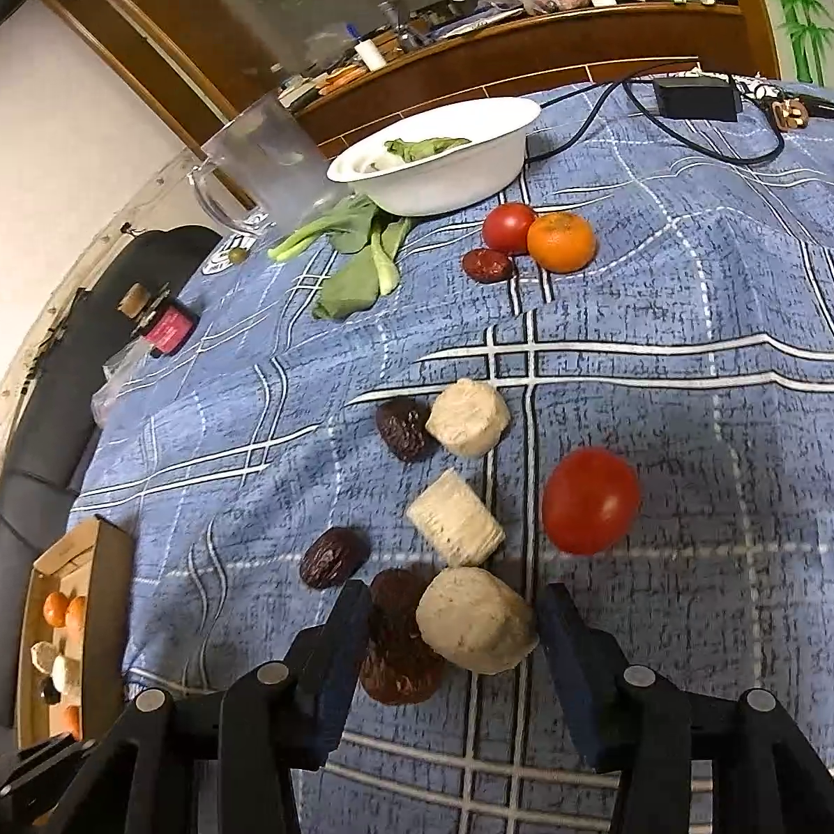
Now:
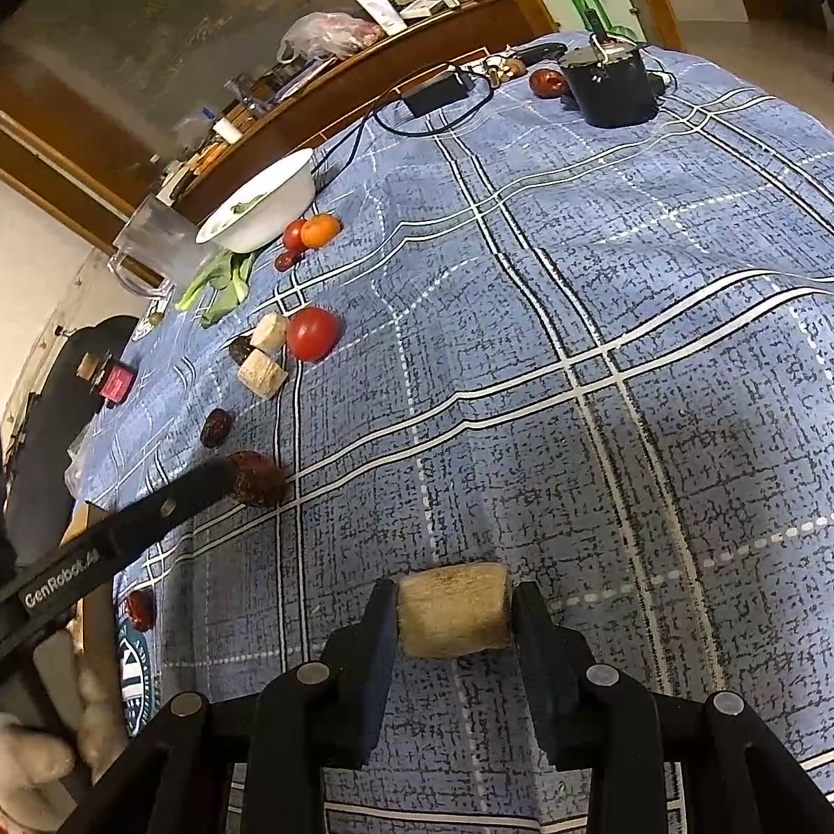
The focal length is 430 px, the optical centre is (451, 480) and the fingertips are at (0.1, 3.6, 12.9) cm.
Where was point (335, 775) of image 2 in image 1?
out of view
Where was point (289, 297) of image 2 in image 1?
[511, 356]
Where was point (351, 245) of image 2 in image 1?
[648, 313]
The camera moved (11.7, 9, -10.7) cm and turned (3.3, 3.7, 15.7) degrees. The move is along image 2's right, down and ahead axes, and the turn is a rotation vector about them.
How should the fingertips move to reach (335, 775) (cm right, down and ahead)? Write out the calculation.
Match in image 1: out of view, so can't triangulate
Estimated depth ≈ 13.8 cm
Right of the camera ≈ -4.6 cm
Down from the camera ≈ 11.8 cm
From the fingertips = (right, down, depth) − fingertips = (-4.6, 11.8, 13.8) − (0.1, 3.6, 12.9) = (-4.7, 8.2, 0.9) cm
Between the fingers? no
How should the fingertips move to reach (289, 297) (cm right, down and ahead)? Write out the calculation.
Match in image 1: (511, 356)
Lens distortion: too large to triangulate
Estimated depth ≈ 27.4 cm
Right of the camera ≈ -11.7 cm
Down from the camera ≈ -13.2 cm
From the fingertips = (right, down, depth) − fingertips = (-11.7, -13.2, 27.4) − (0.1, 3.6, 12.9) = (-11.8, -16.8, 14.5) cm
Between the fingers? no
